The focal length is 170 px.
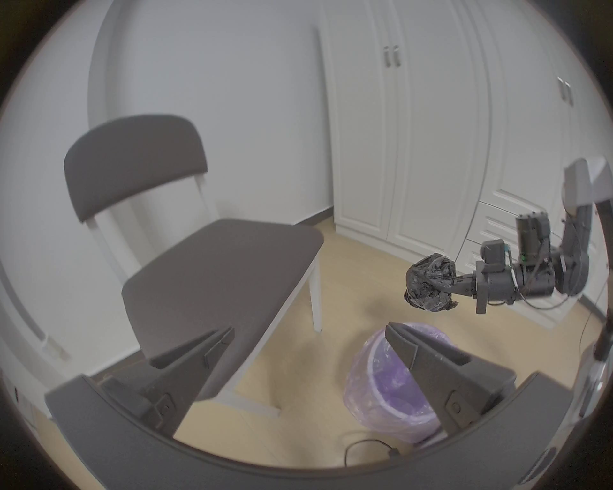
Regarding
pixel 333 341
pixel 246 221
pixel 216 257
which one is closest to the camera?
pixel 216 257

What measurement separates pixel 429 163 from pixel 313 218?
0.881m

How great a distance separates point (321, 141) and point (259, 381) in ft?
4.592

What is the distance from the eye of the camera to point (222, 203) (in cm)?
77.7

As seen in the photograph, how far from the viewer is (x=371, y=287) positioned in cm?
75.7

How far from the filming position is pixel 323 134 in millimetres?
1067

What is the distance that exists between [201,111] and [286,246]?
76.9 centimetres

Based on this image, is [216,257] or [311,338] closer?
[216,257]

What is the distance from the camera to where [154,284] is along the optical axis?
24.9 cm

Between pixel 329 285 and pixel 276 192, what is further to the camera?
pixel 276 192

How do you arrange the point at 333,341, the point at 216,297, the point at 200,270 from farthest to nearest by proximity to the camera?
the point at 333,341 → the point at 200,270 → the point at 216,297

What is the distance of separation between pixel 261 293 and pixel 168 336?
0.147 metres

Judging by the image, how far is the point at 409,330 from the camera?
6.9cm

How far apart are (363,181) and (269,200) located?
0.560 m

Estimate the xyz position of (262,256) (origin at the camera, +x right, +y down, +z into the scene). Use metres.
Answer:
(-0.079, 0.019, 0.300)

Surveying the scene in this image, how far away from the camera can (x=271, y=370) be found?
479mm

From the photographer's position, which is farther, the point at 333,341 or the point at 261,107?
the point at 261,107

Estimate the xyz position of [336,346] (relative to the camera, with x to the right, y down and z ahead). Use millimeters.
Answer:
(110, 362, 540)

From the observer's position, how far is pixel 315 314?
1.748 feet

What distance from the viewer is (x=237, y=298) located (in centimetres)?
22.1

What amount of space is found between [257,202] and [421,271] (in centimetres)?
87.1

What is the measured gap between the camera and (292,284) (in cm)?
24.8

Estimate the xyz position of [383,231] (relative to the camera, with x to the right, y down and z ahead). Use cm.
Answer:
(45.3, -8.9, 90.9)
